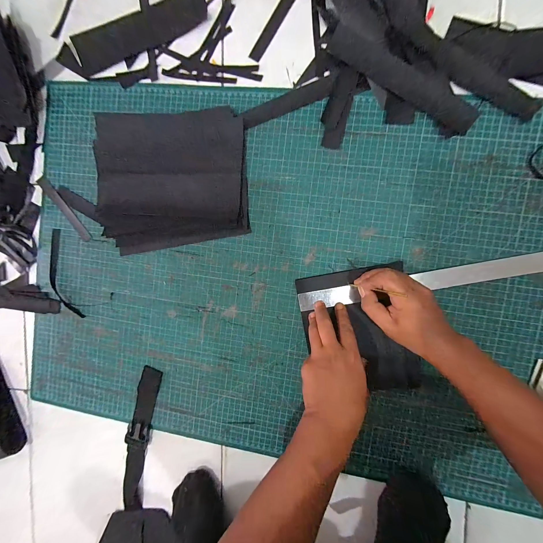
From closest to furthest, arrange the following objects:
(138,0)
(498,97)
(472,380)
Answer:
(472,380)
(498,97)
(138,0)

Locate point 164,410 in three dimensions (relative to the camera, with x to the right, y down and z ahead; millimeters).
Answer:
(-194, 253, 415)

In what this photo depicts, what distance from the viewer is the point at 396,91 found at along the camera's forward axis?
33.4 centimetres

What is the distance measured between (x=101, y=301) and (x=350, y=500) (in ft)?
1.811

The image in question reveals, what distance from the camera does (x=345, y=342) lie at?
11.84 inches

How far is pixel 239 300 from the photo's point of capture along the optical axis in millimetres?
386

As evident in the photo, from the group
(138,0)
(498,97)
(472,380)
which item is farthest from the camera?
(138,0)

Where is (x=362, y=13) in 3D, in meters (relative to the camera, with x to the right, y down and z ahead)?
(0.130, -0.365, 0.324)

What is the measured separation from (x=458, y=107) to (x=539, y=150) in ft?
0.408

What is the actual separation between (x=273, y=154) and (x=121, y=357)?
449mm

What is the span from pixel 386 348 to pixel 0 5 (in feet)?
2.908

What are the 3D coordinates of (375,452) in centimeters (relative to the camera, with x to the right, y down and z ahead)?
(16.9, 29.5, 37.3)

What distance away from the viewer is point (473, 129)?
12.81 inches

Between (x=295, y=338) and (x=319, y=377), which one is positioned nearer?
(x=319, y=377)

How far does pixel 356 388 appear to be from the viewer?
271mm

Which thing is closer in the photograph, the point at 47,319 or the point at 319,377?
the point at 319,377

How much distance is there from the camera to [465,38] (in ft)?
1.056

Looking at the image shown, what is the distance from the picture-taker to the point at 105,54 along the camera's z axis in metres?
0.394

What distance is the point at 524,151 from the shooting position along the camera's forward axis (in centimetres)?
32.0

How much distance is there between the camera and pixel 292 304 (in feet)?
1.231

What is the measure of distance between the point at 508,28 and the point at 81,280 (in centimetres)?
77.1

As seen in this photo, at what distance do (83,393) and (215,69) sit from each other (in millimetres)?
625

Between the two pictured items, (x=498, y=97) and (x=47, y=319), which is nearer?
(x=498, y=97)
